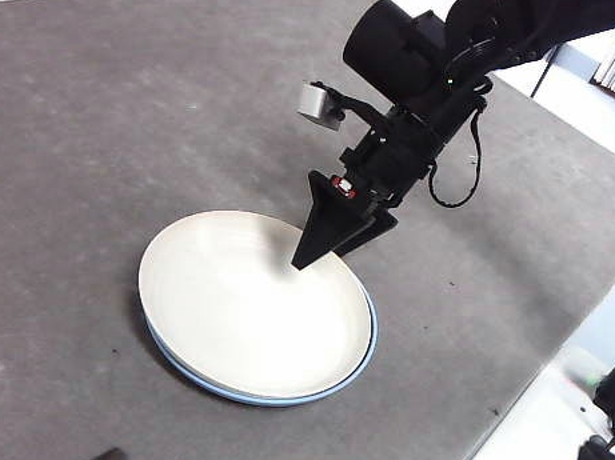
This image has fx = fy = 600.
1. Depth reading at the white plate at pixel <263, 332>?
The distance from the camera to the white plate at pixel <263, 332> is 52 centimetres.
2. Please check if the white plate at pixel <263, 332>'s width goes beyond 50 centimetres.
no
